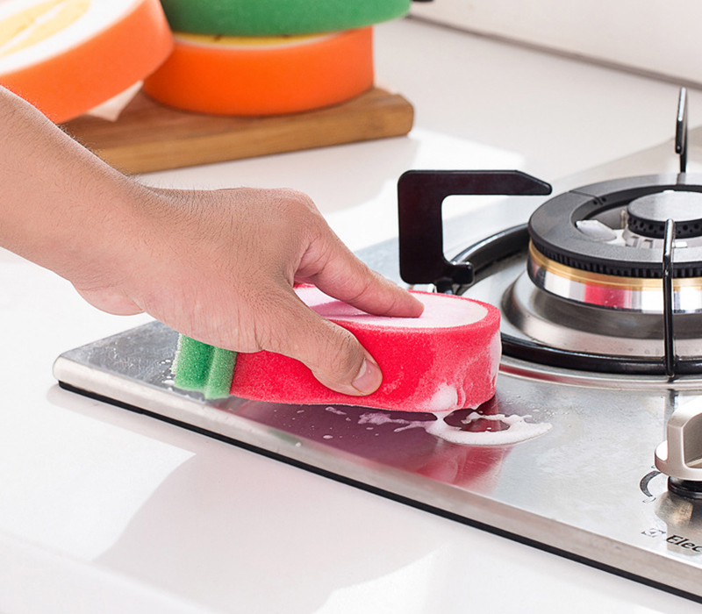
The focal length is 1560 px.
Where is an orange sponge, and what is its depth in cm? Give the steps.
Position in the image: (263, 73)
Edges: (144, 83), (372, 64)
Apparent size = √((372 - 144)² + (83 - 64)²) = 229 px
Real size ≈ 14.2 cm
Distance from the camera = focal length × real size / apparent size = 1560 × 14.2 / 229 = 96.7 cm
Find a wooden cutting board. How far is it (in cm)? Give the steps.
Position in the image: (233, 135)
Edges: (75, 138), (412, 119)
Apparent size = √((412 - 75)² + (138 - 119)²) = 338 px
Real size ≈ 20.5 cm
Distance from the camera = focal length × real size / apparent size = 1560 × 20.5 / 338 = 94.6 cm
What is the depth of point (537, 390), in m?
0.579
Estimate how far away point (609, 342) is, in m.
0.610
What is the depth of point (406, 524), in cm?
52.2
